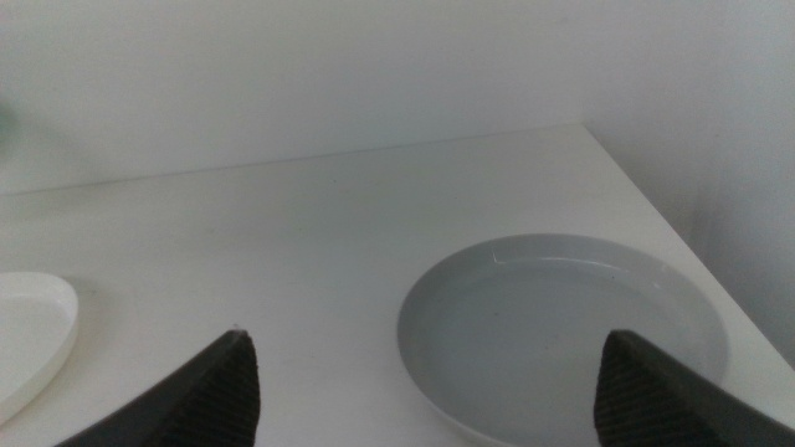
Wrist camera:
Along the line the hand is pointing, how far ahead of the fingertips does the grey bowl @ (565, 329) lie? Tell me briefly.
The grey bowl @ (565, 329) is 21.3 cm ahead.

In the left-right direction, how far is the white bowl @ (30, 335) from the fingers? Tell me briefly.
I'd say 26.9 cm to the left.

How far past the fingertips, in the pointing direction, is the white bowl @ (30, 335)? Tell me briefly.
24.8 cm ahead.

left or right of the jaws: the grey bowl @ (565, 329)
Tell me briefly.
Pretty sure it's right.

